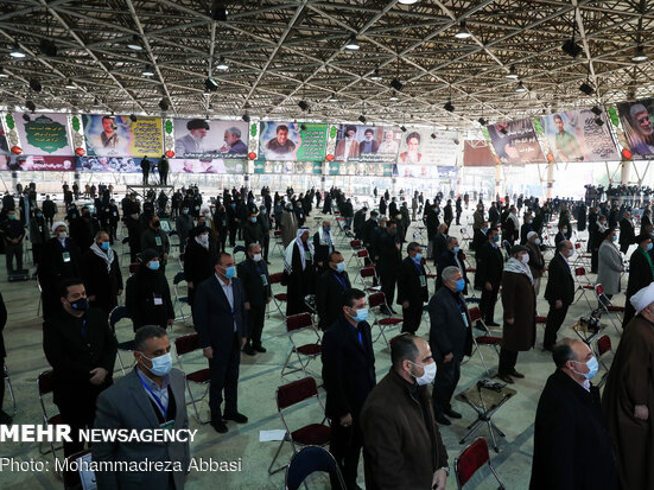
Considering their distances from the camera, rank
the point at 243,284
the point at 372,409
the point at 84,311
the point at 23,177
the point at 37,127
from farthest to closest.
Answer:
1. the point at 23,177
2. the point at 37,127
3. the point at 243,284
4. the point at 84,311
5. the point at 372,409

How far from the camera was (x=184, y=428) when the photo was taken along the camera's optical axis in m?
2.92

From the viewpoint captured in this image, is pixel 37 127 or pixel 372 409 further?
pixel 37 127

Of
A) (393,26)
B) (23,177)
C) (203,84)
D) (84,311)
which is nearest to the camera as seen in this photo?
(84,311)

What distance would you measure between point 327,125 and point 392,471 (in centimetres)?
3263

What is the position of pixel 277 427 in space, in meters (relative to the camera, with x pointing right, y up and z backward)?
(-0.53, -1.97, -5.00)

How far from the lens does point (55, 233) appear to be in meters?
7.70

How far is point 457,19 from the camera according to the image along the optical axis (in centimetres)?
1287

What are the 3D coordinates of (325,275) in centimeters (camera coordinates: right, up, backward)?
(-1, -41, -607)

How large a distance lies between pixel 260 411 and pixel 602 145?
26362 mm

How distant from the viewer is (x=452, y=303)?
16.0 ft

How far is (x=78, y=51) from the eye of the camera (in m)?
22.5

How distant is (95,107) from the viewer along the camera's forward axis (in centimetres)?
3478

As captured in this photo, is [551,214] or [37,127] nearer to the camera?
[551,214]

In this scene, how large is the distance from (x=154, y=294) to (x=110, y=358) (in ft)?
6.47

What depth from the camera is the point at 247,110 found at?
34.4 metres

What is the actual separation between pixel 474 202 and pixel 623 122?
19.9m

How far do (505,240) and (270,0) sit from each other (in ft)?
32.4

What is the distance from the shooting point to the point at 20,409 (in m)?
5.35

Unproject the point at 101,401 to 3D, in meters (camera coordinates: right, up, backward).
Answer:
(-1.24, -0.87, -2.60)

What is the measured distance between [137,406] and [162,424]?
22cm

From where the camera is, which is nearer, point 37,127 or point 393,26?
point 393,26

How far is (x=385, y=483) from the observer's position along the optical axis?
8.23 feet
